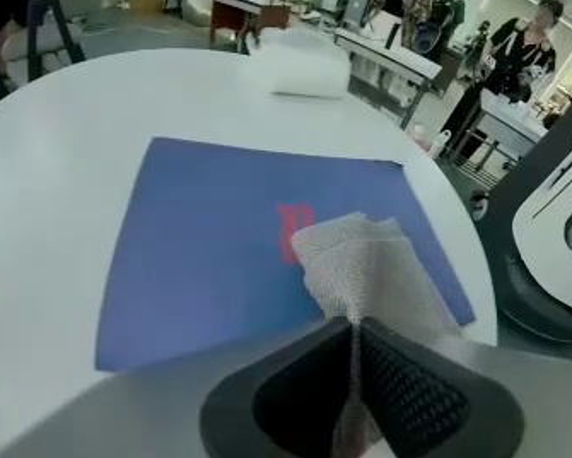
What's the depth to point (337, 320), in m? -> 0.105 m
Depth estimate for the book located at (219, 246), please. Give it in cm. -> 14.8 cm
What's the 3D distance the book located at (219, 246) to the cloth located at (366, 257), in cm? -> 8.0 cm
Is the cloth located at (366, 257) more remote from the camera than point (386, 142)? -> No
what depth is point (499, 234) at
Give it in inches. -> 33.7 in
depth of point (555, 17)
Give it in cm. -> 63.4 cm
